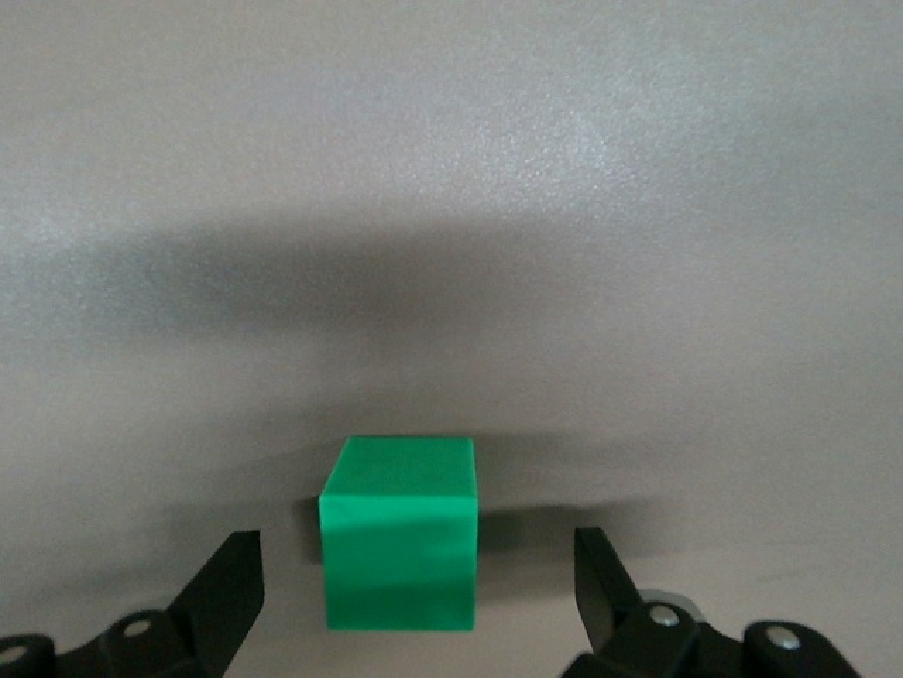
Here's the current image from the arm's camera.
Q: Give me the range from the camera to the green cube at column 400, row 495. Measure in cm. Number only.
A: 12.3
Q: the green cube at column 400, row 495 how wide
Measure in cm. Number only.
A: 3.5
